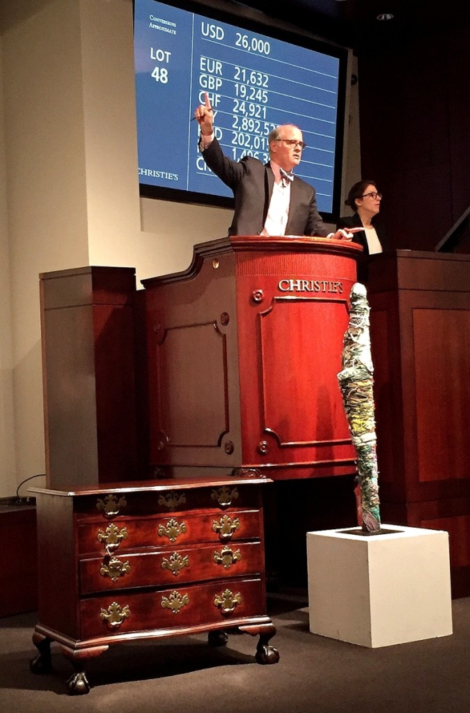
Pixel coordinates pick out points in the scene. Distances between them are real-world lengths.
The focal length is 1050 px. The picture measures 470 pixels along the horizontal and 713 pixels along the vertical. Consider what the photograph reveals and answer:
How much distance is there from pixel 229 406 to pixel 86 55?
107 inches

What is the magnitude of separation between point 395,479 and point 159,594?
1535 millimetres

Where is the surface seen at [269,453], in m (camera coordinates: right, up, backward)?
(0.13, -0.37, -3.94)

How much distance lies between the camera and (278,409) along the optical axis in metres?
3.96

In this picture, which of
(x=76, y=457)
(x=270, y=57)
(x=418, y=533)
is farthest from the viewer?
(x=270, y=57)

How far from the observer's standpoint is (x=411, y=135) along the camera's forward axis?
26.4 feet

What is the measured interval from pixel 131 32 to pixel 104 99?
0.50 m

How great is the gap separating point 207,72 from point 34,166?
4.62 ft

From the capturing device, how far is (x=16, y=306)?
601 cm

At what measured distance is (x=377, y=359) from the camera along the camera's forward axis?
4750mm

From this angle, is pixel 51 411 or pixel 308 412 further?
pixel 51 411

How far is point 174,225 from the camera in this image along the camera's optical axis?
6367 millimetres

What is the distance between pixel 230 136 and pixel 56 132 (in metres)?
1.39

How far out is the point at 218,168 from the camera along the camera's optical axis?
4.48 m

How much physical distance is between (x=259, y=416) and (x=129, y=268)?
1.18 metres

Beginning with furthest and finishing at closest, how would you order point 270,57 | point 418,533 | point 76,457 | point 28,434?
point 270,57 → point 28,434 → point 76,457 → point 418,533

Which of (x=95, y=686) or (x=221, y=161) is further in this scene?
(x=221, y=161)

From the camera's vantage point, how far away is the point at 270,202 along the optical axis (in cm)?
463

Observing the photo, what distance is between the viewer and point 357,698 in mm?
3119

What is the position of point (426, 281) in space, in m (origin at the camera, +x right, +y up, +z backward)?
(0.87, 0.34, -4.74)

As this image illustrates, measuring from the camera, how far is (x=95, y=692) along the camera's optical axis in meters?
3.31

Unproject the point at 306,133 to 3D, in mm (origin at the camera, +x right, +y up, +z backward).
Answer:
(503, 1581, -7414)

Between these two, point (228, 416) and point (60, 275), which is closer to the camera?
point (228, 416)
